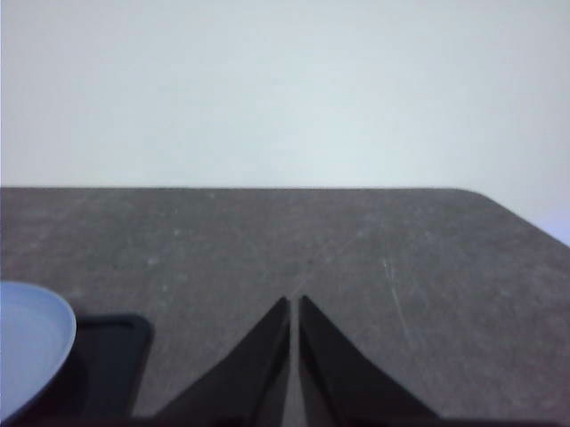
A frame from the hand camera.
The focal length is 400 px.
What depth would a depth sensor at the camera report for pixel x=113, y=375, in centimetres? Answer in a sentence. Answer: The distance between the camera and pixel x=113, y=375 comes out to 30.4 cm.
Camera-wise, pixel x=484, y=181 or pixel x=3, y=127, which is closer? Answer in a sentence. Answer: Of the two, pixel x=484, y=181 and pixel x=3, y=127, the one nearest the camera is pixel x=3, y=127.
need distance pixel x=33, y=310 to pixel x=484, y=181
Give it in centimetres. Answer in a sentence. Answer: Pixel x=33, y=310 and pixel x=484, y=181 sit about 73.5 cm from each other.
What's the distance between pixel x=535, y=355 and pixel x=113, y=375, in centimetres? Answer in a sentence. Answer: The distance of pixel x=535, y=355 from pixel x=113, y=375 is about 35.1 cm.
